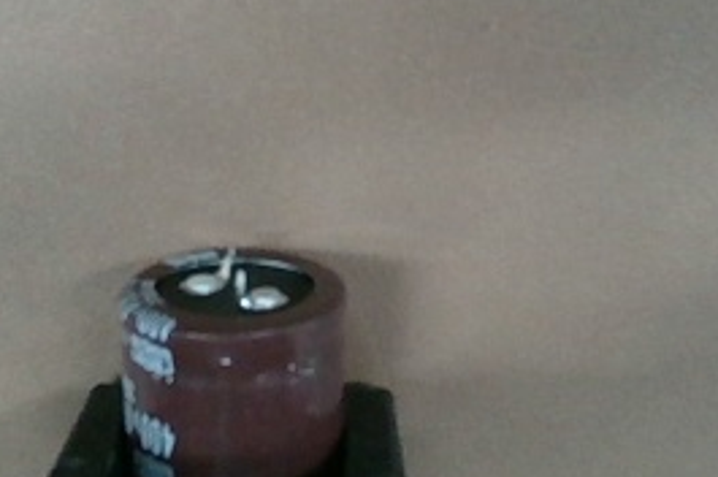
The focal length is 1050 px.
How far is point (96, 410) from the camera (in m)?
0.151
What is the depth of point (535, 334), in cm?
15.6
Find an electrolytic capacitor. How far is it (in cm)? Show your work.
Location: (234, 375)
Endpoints: (131, 448), (337, 448)
Span in pixels = 337 − 131 = 206 px
Physical span ≈ 2.7 cm
Depth = focal length × physical span ÷ span in pixels = 1050 × 2.7 ÷ 206 = 13.8 cm
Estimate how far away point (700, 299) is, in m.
0.155
